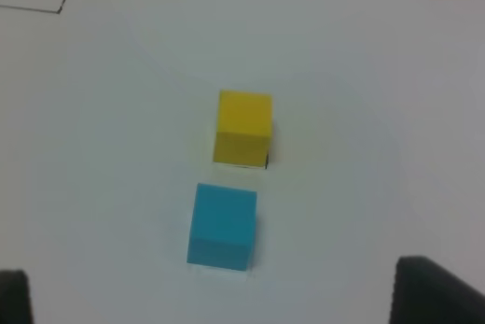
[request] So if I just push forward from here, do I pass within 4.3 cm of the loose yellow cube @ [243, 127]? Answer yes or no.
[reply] no
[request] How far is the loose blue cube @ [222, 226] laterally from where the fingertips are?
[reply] right 2.6 cm
